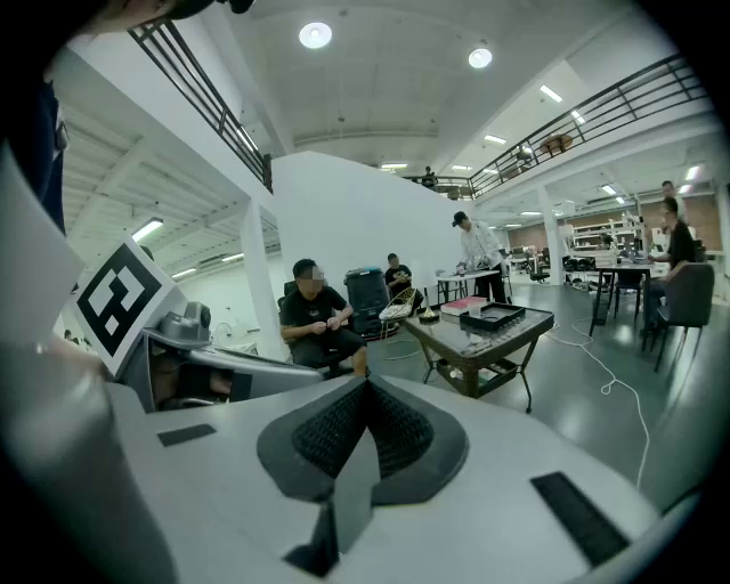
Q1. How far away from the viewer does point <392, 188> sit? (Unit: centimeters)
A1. 308.2 cm.

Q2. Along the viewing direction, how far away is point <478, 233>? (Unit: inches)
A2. 82.4 in.

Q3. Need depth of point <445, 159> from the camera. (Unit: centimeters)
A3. 461.2 cm.

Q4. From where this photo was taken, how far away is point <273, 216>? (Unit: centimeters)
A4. 278.5 cm.

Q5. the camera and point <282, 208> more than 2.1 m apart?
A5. Yes.

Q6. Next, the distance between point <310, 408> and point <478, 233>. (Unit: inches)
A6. 106.9 in.

